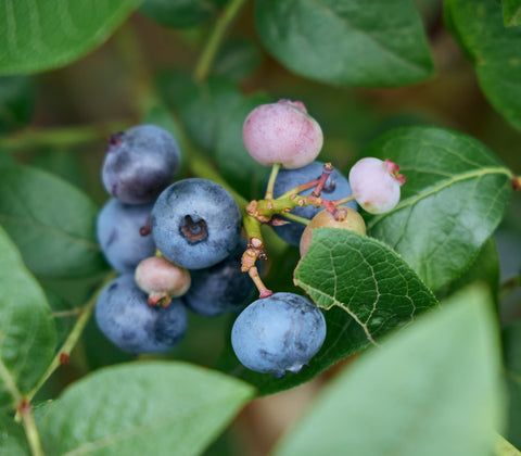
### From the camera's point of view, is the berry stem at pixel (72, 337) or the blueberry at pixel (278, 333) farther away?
The farther one is the berry stem.

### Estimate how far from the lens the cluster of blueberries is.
Estimated at 12.2cm.

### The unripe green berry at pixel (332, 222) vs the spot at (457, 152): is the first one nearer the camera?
yes

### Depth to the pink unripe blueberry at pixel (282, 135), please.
12.5cm from the camera.

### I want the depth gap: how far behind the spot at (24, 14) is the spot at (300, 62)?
Roughly 3.7cm.

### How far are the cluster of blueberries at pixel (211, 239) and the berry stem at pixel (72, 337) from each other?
Close to 4.0cm.

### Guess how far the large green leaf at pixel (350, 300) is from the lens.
Its depth is about 12.4cm.

